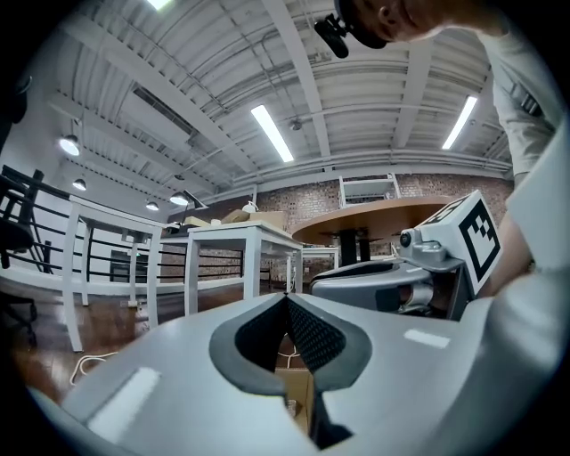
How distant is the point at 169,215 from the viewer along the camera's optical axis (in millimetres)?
5109

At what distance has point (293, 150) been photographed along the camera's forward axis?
2.923m

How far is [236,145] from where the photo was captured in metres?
2.713

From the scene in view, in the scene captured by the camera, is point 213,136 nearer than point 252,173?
Yes

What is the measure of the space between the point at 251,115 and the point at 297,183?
184.8 cm

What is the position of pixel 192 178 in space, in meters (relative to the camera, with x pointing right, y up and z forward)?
(-2.860, 1.539, 3.625)

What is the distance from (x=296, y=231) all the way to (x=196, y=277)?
28.68 inches

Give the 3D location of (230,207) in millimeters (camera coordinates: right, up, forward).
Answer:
(-1677, 638, 4016)

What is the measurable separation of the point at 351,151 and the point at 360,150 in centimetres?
21.7

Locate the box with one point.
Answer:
(299, 392)

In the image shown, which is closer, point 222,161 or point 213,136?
point 213,136

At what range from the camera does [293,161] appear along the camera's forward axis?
318.9 cm

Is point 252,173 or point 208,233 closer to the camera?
point 208,233

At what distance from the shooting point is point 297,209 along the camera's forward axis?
3.166 meters

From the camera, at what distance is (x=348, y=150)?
275.5cm

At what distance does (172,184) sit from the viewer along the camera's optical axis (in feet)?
13.505

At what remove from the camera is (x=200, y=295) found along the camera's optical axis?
5.564 feet

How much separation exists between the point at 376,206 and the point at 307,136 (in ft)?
9.410
